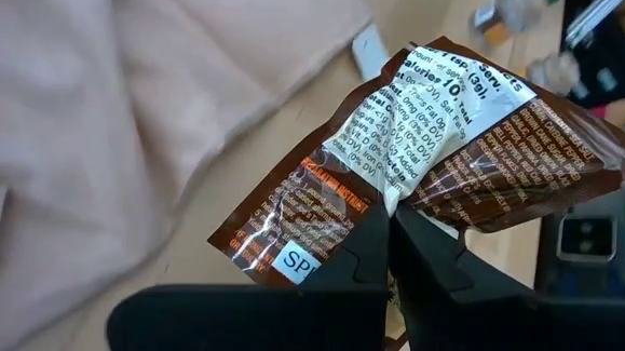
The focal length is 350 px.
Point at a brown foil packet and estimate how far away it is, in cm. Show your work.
Location: (449, 139)
Edges: (389, 61), (439, 219)
Size in pixels = sqrt((439 - 389)**2 + (219 - 61)**2) = 166 px
True size ~ 5.4 cm
Depth = focal length * true size / size in pixels = 350 * 5.4 / 166 = 11.4 cm
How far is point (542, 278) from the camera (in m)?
0.312
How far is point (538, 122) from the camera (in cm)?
10.5
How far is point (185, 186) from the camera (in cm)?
15.5
